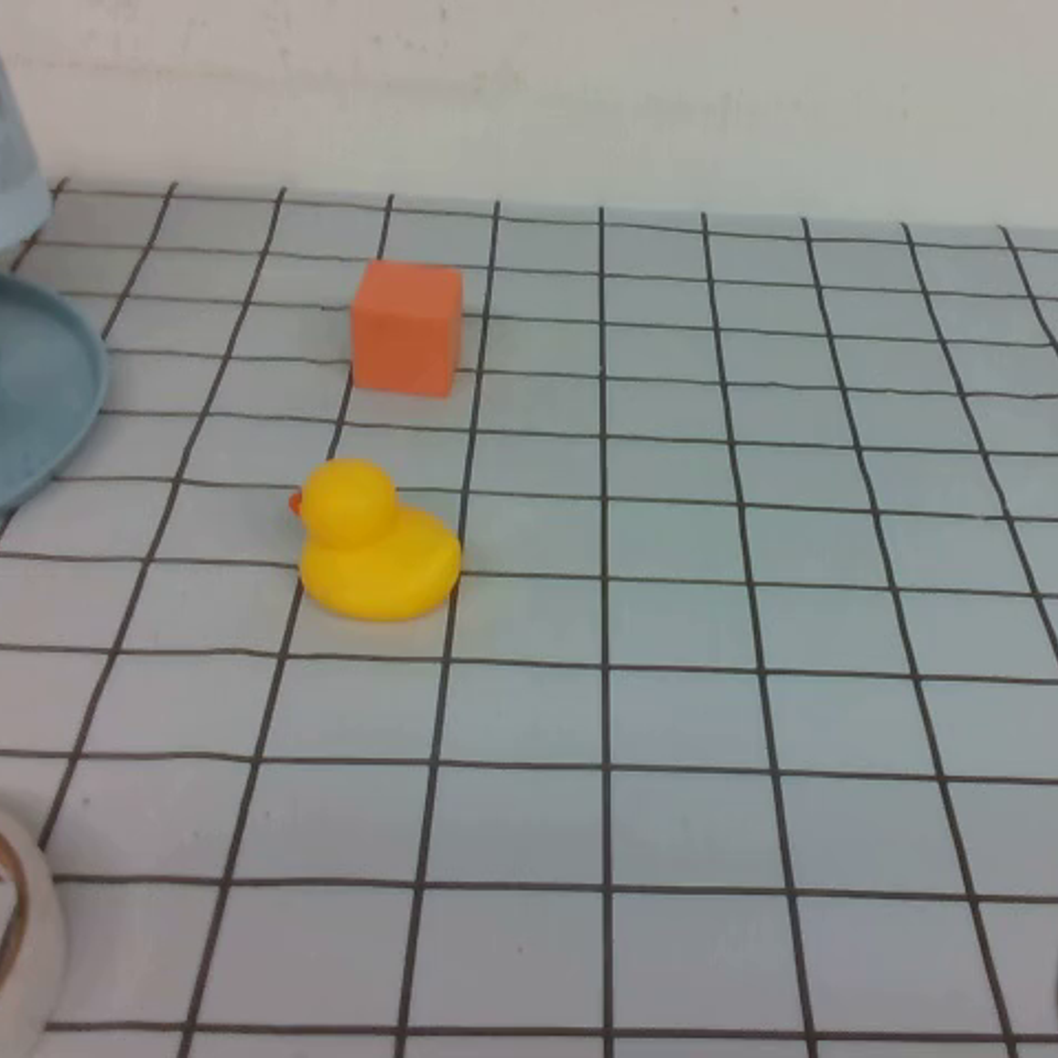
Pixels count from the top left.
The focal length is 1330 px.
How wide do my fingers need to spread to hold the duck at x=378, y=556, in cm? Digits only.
5.0
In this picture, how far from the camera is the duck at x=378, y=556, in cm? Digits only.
38.6
